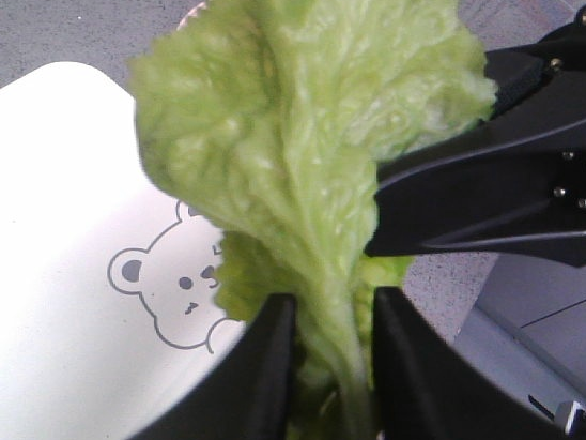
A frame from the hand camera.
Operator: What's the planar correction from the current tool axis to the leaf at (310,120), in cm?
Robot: left: 0.4 centimetres; up: 4.4 centimetres
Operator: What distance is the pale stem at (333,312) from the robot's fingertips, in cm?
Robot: 1.1 centimetres
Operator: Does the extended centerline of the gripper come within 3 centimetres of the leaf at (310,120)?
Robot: no
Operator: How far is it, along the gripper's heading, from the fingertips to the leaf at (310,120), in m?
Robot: 0.013 metres
